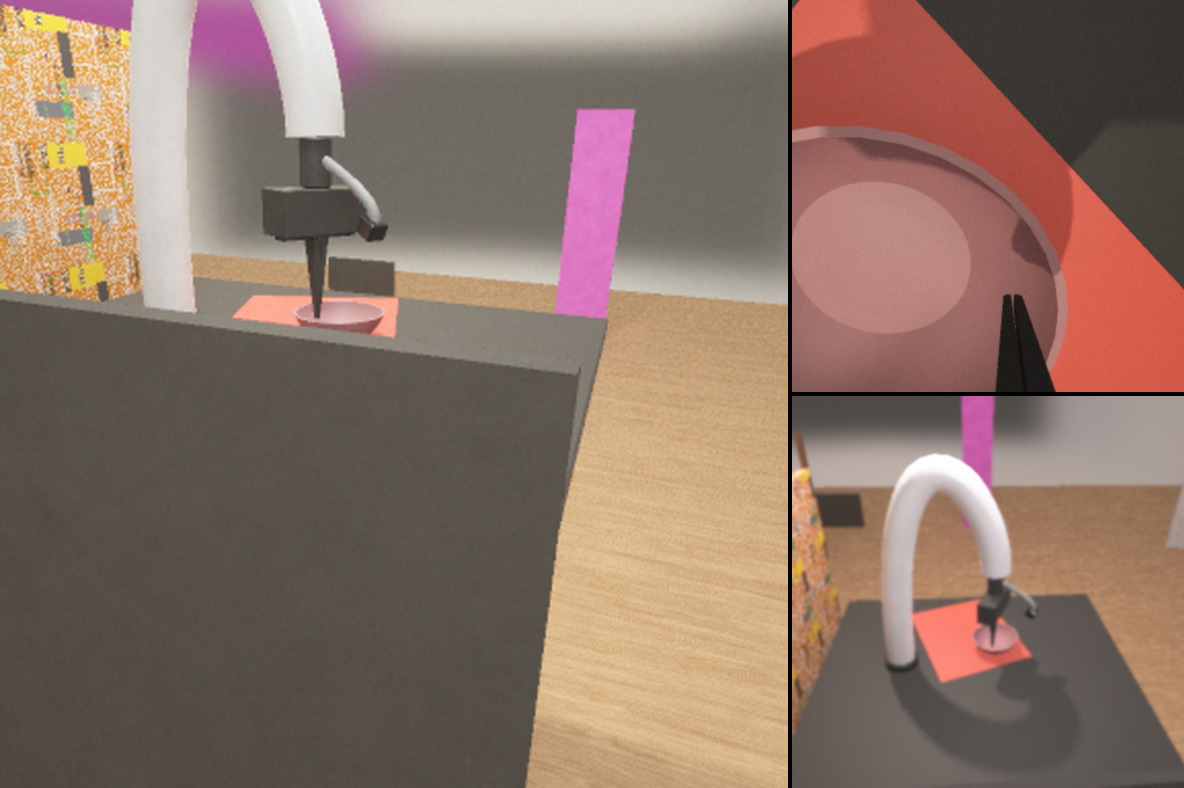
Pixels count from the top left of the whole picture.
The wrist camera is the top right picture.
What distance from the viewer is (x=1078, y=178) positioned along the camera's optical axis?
17.0 centimetres

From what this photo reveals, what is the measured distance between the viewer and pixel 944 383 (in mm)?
183

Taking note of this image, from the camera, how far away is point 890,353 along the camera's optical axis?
0.623 ft

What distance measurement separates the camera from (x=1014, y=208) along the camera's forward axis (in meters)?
0.131

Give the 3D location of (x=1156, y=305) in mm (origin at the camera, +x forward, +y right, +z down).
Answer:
(196, 70, 45)

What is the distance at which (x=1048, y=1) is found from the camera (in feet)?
0.479

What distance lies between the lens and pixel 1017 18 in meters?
0.147

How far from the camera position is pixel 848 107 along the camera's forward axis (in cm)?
15.6

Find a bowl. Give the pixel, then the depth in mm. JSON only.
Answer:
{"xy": [852, 288], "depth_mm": 181}

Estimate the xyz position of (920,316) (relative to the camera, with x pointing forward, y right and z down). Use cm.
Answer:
(18.8, -2.8, 4.9)

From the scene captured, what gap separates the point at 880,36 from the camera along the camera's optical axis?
0.482ft
